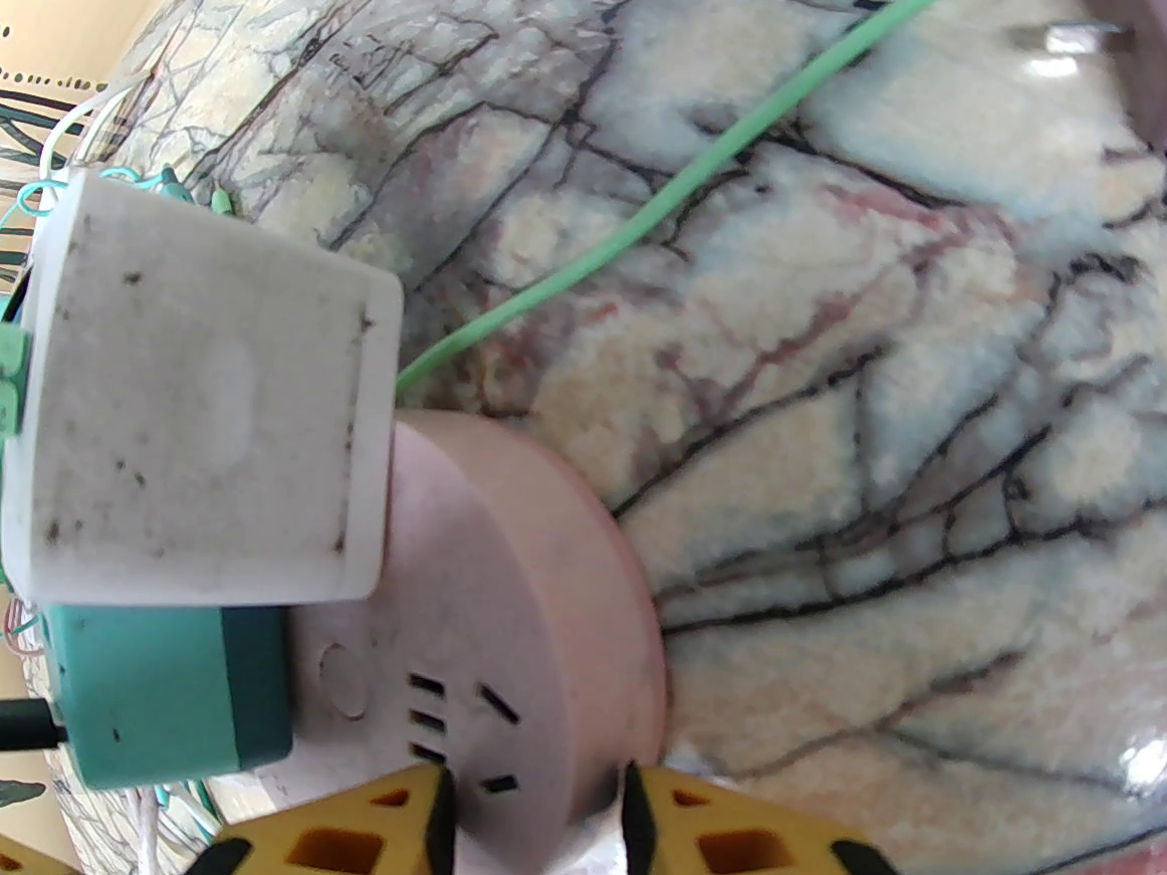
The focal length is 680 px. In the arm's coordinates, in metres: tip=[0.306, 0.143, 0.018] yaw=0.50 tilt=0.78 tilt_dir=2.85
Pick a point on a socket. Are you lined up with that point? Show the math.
Socket: pixel (531, 573)
Spot straight below the gripper: (563, 743)
Error right in the picture ~ -0.001 m
Error up in the picture ~ 0.027 m
Picture right, in the arm's axes = (cos(yaw), sin(yaw)) = (cos(0.50), sin(0.50)) = (0.878, 0.479)
Picture up, in the arm's axes = (-sin(yaw), cos(yaw)) = (-0.479, 0.878)
Move = error right * picture right + error up * picture up = -0.001 * (0.878, 0.479) + 0.027 * (-0.479, 0.878) = (-0.014, 0.023) m
New position = tip + move = (0.306, 0.143) + (-0.014, 0.023) = (0.292, 0.166) m
Distance to move = sqrt((-0.014)**2 + 0.023**2) = 0.027 m
Lined up (within 0.02 m)? 0.027 >= 0.02, so no
